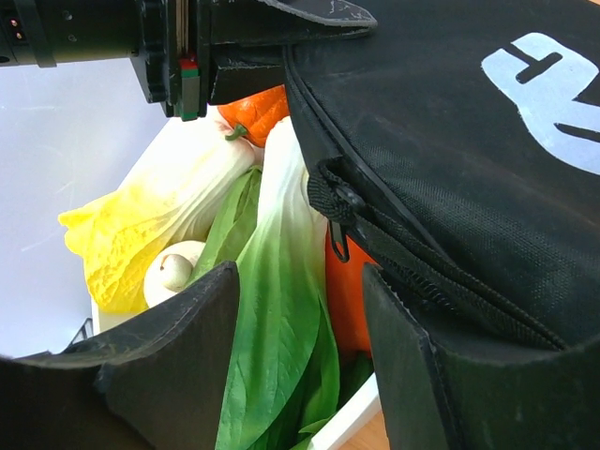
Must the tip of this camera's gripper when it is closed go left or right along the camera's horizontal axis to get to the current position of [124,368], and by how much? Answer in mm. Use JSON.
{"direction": "left", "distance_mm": 23}

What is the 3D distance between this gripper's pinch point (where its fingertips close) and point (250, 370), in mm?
80

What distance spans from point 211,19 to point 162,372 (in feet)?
0.417

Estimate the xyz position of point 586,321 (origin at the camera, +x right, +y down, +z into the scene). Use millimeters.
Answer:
(70, 23, 96)

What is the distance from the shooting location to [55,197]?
0.452 meters

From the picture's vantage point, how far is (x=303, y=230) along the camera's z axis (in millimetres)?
255

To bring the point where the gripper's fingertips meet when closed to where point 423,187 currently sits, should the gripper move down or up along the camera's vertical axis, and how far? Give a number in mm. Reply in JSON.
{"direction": "up", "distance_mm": 29}

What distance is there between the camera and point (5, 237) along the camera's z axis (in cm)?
44.5

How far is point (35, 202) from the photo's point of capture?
44.5cm

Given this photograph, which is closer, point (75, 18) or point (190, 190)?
point (75, 18)

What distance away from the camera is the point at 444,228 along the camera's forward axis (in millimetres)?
115

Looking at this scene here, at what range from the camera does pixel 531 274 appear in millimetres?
104

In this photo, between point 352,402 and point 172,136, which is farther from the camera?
point 172,136

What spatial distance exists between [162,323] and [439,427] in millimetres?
60

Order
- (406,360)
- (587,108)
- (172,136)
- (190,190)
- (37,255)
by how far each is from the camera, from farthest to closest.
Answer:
1. (37,255)
2. (172,136)
3. (190,190)
4. (587,108)
5. (406,360)

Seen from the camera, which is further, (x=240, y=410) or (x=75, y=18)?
(x=240, y=410)

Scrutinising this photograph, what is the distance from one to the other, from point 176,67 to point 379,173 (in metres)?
0.092

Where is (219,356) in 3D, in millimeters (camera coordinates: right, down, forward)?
(-23, 38, 117)

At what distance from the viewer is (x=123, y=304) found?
1.218 feet

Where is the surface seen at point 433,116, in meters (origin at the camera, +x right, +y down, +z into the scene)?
(0.050, -0.041, 0.150)

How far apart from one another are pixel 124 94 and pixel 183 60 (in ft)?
1.057

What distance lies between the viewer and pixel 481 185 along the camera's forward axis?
12.0 cm

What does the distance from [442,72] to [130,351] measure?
16.1cm

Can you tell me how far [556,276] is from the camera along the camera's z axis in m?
0.102

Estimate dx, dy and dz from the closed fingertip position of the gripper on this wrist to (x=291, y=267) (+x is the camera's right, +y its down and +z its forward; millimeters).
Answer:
(-2, 8, 84)

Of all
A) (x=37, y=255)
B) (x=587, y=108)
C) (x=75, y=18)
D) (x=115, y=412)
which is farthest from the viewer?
(x=37, y=255)

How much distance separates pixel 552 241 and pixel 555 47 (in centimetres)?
14.1
